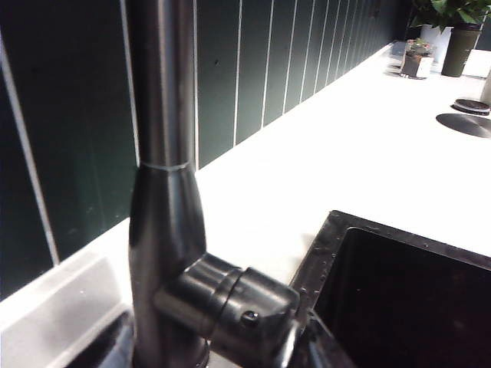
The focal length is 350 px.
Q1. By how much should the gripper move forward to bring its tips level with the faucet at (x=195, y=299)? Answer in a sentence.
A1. The faucet at (x=195, y=299) lies ahead of the gripper tips, along the gripper axis, by 5.5 centimeters.

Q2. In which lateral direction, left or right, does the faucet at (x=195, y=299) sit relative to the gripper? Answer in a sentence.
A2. From the hand's current position, the faucet at (x=195, y=299) is to the left.

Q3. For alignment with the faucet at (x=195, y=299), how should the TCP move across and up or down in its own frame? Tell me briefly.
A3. Shift 1.8 centimeters left and 4.9 centimeters down.

